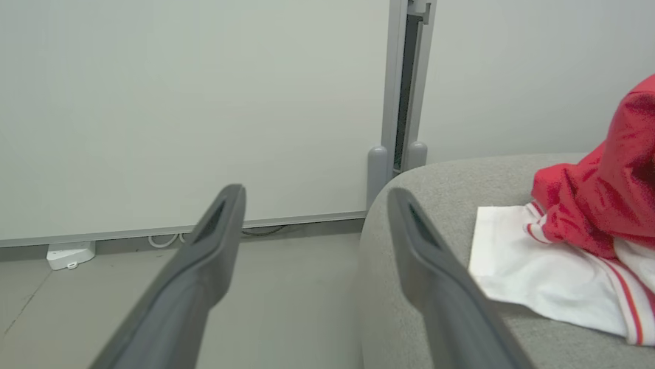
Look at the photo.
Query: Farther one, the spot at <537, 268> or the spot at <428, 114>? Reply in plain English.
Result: Of the spot at <537, 268> and the spot at <428, 114>, the more distant from the viewpoint is the spot at <428, 114>.
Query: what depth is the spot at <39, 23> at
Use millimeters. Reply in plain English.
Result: The distance between the lens and the spot at <39, 23> is 529 millimeters.
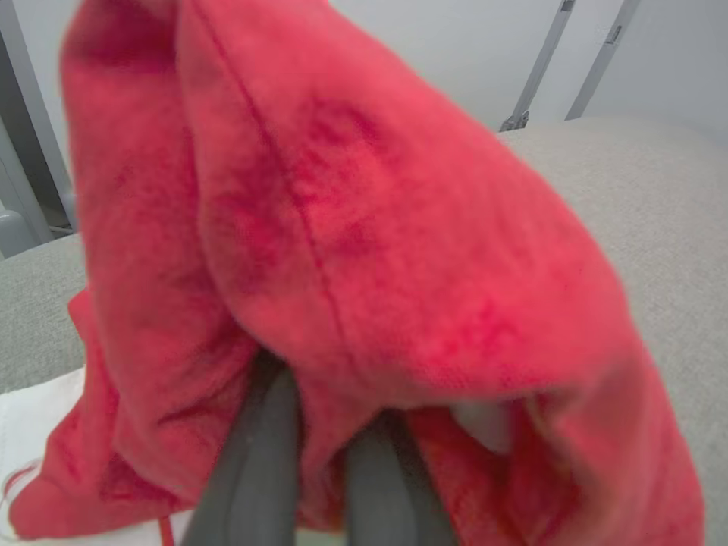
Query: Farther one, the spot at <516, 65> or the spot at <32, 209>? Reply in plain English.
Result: Of the spot at <516, 65> and the spot at <32, 209>, the more distant from the viewpoint is the spot at <516, 65>.
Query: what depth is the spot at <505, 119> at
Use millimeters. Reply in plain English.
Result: The distance between the lens and the spot at <505, 119> is 1014 millimeters.
